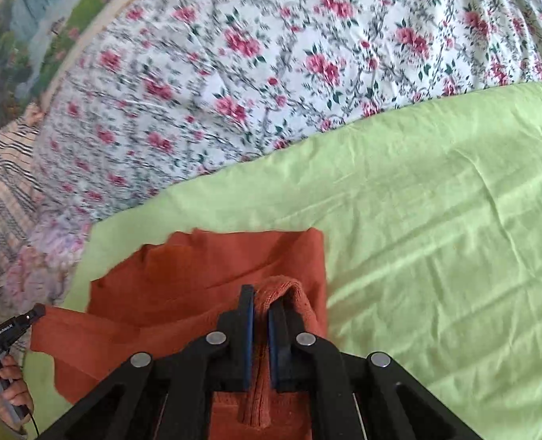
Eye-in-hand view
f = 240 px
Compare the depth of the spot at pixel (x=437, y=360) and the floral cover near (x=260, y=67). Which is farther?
floral cover near (x=260, y=67)

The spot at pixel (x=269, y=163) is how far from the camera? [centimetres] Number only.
35.8

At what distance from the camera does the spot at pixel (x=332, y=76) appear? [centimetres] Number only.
30.0

